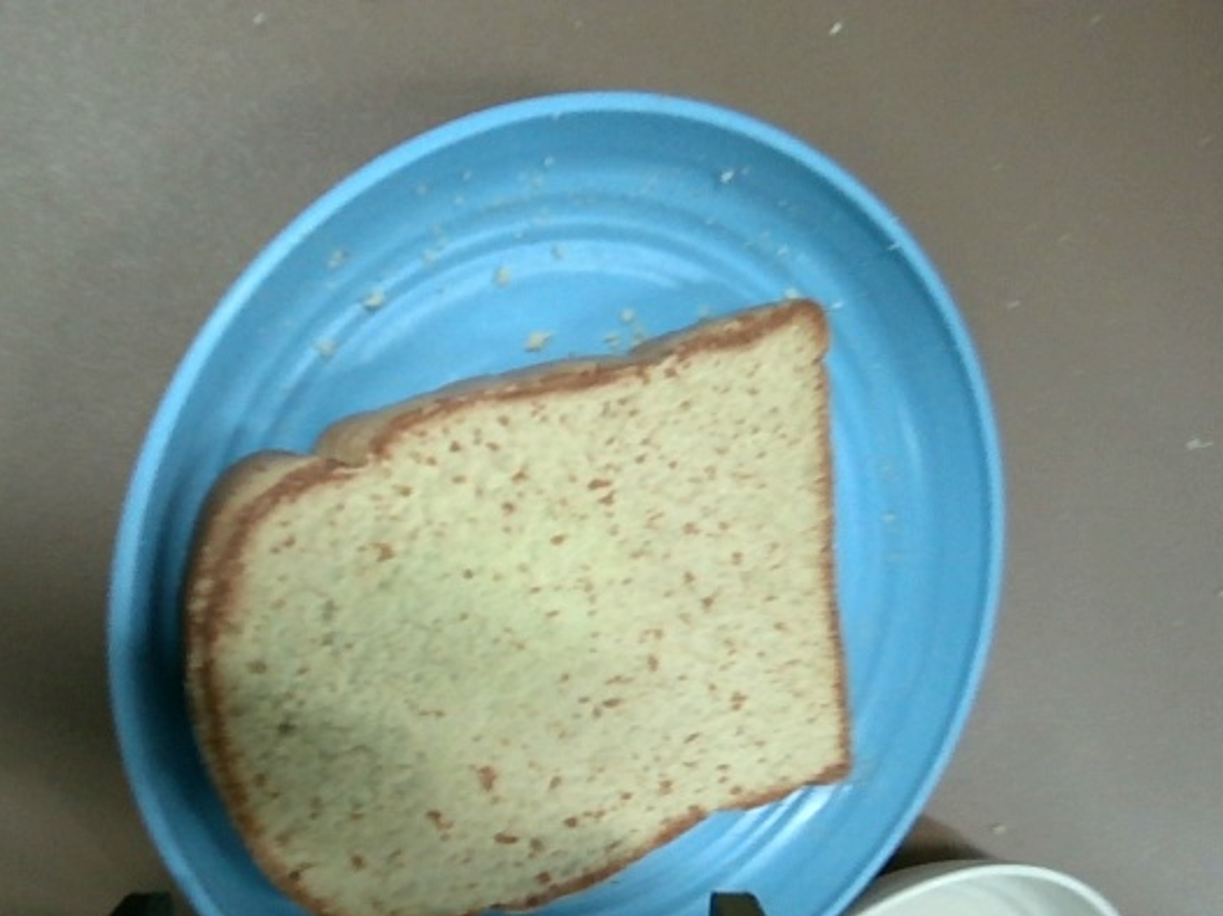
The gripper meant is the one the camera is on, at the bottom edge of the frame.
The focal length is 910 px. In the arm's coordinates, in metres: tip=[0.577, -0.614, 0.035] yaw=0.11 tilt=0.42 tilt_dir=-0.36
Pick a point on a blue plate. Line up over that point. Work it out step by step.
Blue plate: at (564, 187)
Spot straight below the gripper: (410, 846)
Gap right in the image ≈ 0.040 m
Gap up in the image ≈ 0.128 m
Image right, in the arm's axes = (cos(yaw), sin(yaw)) = (cos(0.11), sin(0.11)) = (0.994, 0.110)
Image up, in the arm's axes = (-sin(yaw), cos(yaw)) = (-0.110, 0.994)
Move = gap right × image right + gap up × image up = 0.040 × (0.994, 0.110) + 0.128 × (-0.110, 0.994) = (0.026, 0.132) m
Goal = tip + move = (0.577, -0.614) + (0.026, 0.132) = (0.603, -0.482) m
Length of the move = √(0.026² + 0.132²) = 0.135 m
Lined up before the move (within 0.02 m)? 0.135 ≥ 0.02, so no
